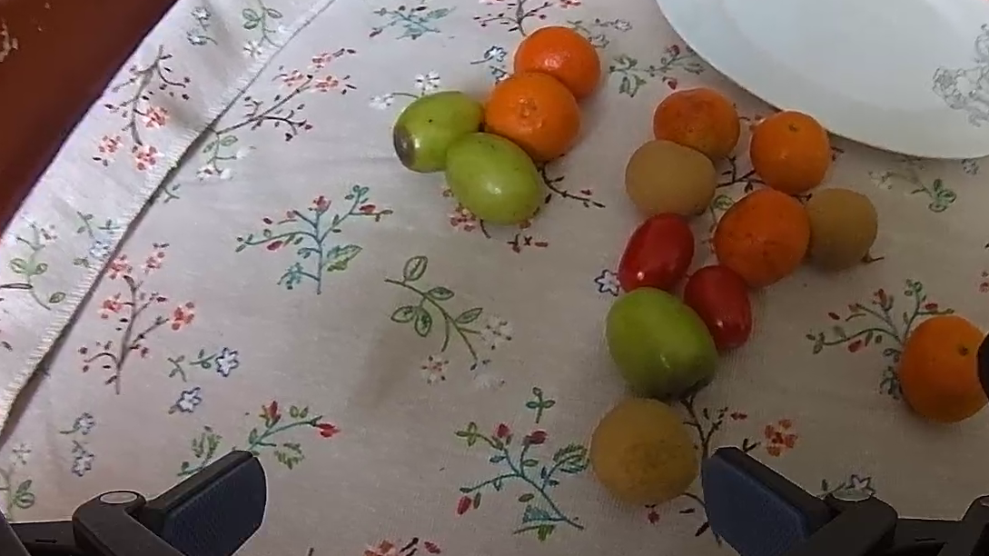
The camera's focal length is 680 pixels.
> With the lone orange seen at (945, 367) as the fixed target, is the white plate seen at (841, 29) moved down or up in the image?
Down.
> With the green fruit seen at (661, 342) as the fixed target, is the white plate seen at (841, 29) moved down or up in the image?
Down.
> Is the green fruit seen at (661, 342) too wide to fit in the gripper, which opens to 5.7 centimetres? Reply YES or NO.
NO.
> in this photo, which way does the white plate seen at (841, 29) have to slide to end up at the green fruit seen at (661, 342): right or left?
Left.
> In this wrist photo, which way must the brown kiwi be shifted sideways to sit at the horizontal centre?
Left.
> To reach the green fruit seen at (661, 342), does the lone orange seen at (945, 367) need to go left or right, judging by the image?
Left.
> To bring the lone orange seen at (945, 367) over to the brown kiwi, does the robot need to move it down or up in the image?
Down.
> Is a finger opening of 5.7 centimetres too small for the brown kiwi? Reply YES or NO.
NO.
